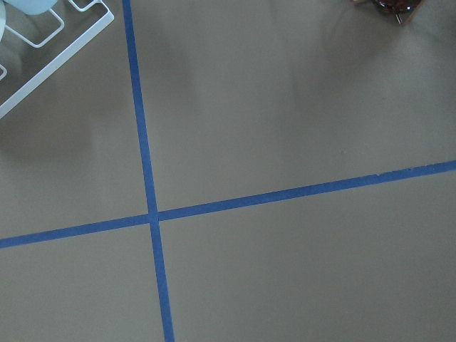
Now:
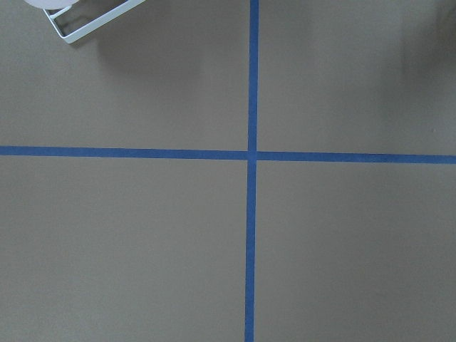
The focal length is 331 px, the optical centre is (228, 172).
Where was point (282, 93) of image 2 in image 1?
[174, 148]
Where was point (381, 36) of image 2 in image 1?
[266, 69]
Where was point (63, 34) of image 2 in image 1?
out of view
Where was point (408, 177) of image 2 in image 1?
[326, 208]
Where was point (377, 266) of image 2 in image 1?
[313, 317]
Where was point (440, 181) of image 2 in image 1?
[365, 206]
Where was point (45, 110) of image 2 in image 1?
out of view
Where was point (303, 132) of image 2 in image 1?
[203, 182]
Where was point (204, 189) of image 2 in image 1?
[110, 263]
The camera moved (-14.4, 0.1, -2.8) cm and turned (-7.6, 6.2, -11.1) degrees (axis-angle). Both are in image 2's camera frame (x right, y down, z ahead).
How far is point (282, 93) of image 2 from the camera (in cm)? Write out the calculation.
In image 1: (174, 148)
Lens distortion: small
Without the rotation = (174, 148) rotated by (7.6, -6.2, 11.1) degrees = (145, 88)
Shift in x = 145 - 282 = -137 px
Pixels from centre = 145 - 228 = -83 px
Depth = (focal length * move right - pixels from centre * move ahead) / shift = (331 * (-14.4) - (-83) * (-2.8)) / (-137) = (-4766.4 - 232.4) / (-137) = -4998.8 / (-137) = 36.5 cm
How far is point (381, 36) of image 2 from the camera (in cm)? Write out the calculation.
In image 1: (266, 69)
Lens distortion: small
Without the rotation = (266, 69) rotated by (7.6, -6.2, 11.1) degrees = (255, 26)
Shift in x = 255 - 381 = -126 px
Pixels from centre = 255 - 228 = 27 px
Depth = (focal length * move right - pixels from centre * move ahead) / shift = (331 * (-14.4) - 27 * (-2.8)) / (-126) = (-4766.4 - (-75.6)) / (-126) = -4690.8 / (-126) = 37.2 cm
